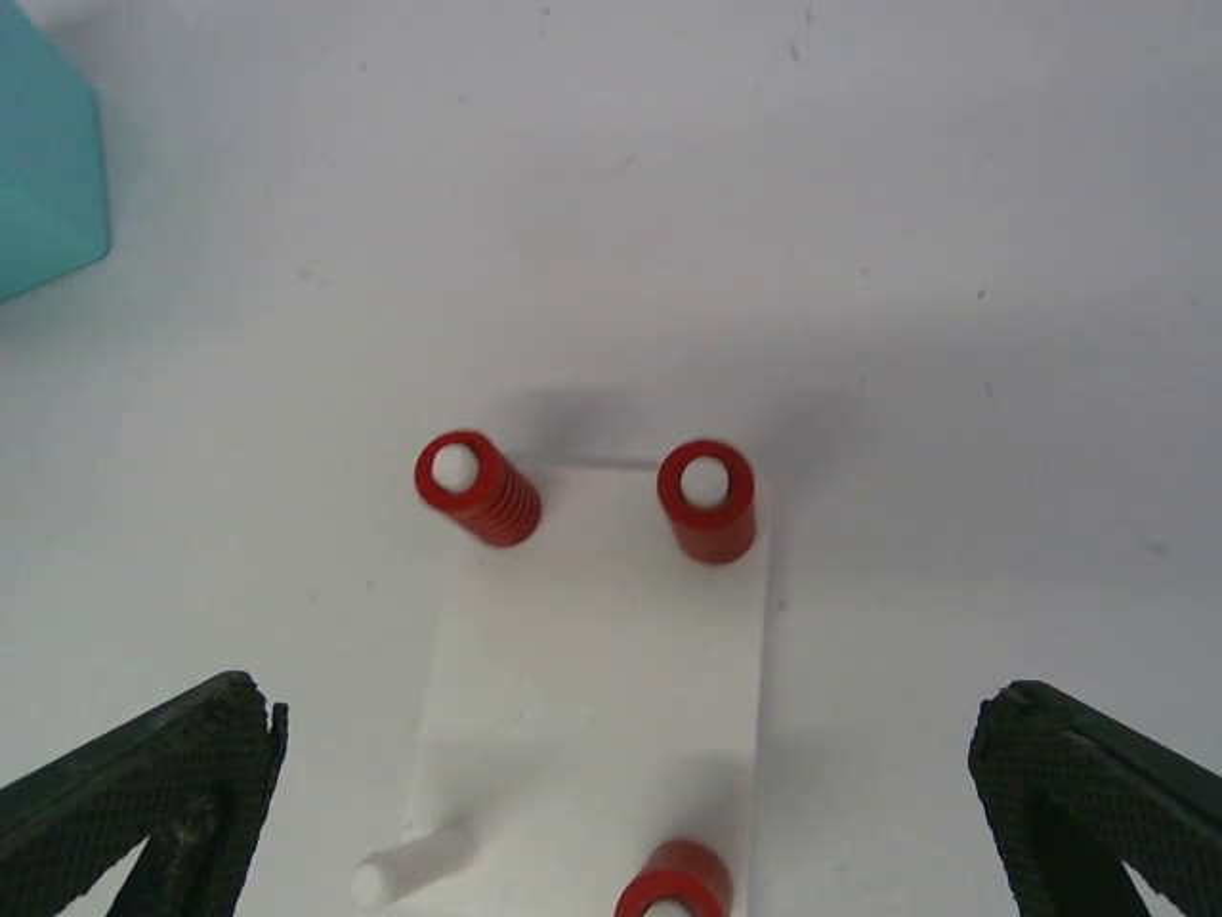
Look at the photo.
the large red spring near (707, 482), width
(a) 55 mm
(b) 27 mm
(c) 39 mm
b
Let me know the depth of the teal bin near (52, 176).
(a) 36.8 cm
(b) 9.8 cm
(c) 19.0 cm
a
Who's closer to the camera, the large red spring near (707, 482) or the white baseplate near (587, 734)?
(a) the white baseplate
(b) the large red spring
b
